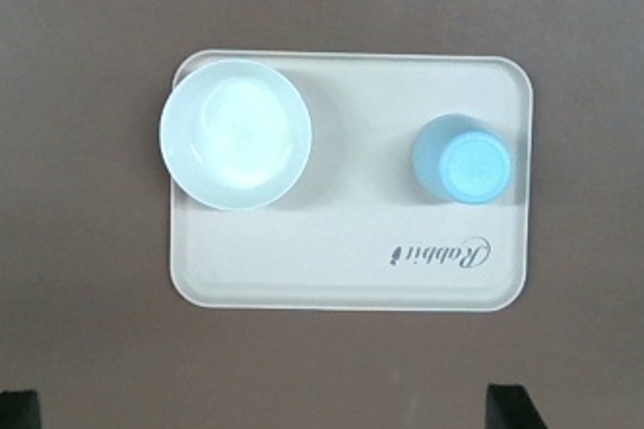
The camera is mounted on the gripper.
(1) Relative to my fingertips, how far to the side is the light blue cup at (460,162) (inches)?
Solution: It's 4.6 in right.
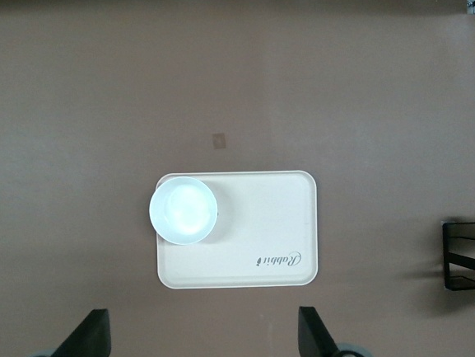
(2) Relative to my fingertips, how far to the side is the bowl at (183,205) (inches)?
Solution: It's 2.7 in left.
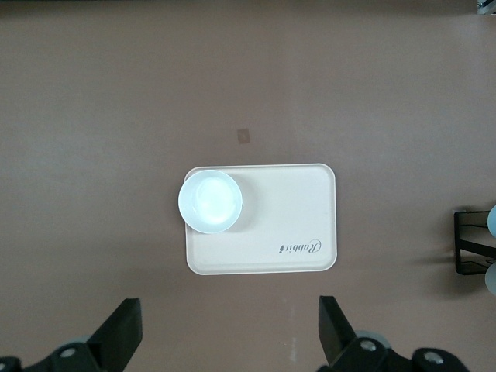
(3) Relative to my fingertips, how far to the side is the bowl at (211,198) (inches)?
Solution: It's 2.7 in left.
